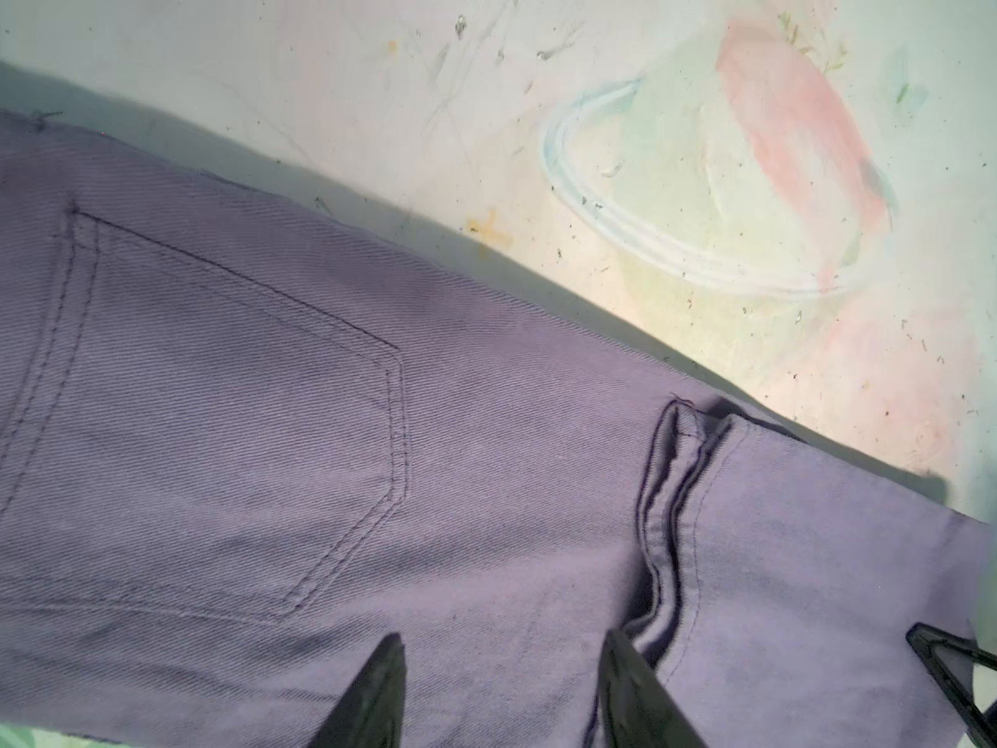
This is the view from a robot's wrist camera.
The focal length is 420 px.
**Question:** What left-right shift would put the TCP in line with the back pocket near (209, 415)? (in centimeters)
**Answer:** left: 11

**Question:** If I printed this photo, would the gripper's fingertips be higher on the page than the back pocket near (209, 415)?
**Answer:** no

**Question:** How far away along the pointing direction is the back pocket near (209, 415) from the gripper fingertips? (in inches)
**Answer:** 3

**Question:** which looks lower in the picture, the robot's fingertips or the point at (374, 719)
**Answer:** the point at (374, 719)

